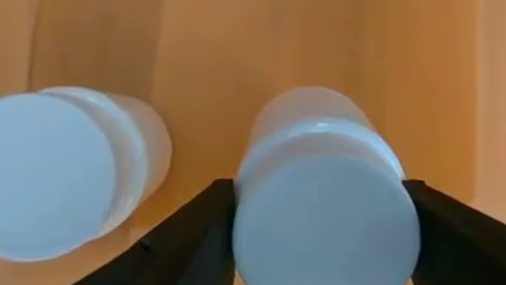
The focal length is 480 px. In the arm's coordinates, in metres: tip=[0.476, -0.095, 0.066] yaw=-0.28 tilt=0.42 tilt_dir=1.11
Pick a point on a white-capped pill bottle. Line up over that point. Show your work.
White-capped pill bottle: pixel (323, 225)
Where the gripper would land: (325, 197)
Error right in the image ≈ -0.005 m
Error up in the image ≈ -0.002 m
Image right, in the arm's axes = (cos(yaw), sin(yaw)) = (cos(-0.28), sin(-0.28)) = (0.961, -0.276)
Image up, in the arm's axes = (-sin(yaw), cos(yaw)) = (0.276, 0.961)
Move = error right × image right + error up × image up = -0.005 × (0.961, -0.276) + (-0.002) × (0.276, 0.961) = (-0.005, -0.001) m
New position = tip + move = (0.476, -0.095) + (-0.005, -0.001) = (0.471, -0.096) m
Distance to move = √((-0.005)² + (-0.001)²) = 0.005 m
Lined up already (within 0.02 m)? 0.005 < 0.02, so yes
